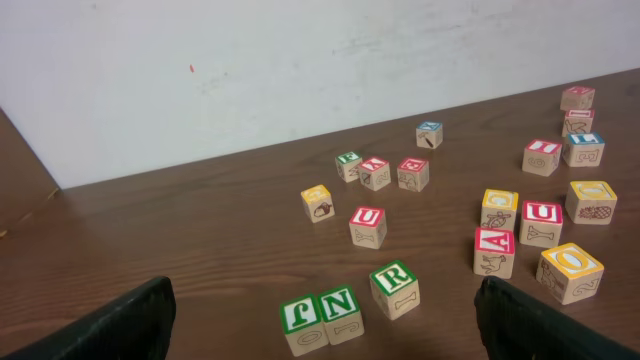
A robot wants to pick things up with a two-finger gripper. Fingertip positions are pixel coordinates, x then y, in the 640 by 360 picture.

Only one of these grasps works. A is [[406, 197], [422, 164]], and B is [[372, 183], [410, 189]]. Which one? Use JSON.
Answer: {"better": "A", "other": "finger_hits_object"}

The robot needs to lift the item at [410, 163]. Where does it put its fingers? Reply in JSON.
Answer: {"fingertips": [[395, 176], [433, 183]]}

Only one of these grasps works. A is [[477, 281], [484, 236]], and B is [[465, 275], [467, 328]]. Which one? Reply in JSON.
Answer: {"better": "A", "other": "misses"}

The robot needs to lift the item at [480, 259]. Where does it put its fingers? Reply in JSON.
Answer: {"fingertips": [[461, 254], [526, 264]]}

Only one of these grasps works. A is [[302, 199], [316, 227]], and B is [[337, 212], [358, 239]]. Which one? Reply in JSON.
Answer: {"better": "A", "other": "misses"}

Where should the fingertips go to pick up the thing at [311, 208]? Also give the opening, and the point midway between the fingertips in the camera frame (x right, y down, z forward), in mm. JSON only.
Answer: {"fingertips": [[299, 216], [338, 201]], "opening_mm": 53, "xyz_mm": [-5, 36, 408]}

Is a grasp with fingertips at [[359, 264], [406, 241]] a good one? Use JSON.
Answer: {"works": false, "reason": "slips"}

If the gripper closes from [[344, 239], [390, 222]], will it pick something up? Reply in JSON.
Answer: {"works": true}

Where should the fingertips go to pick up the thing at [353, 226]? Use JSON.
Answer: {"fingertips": [[347, 229], [393, 237]]}

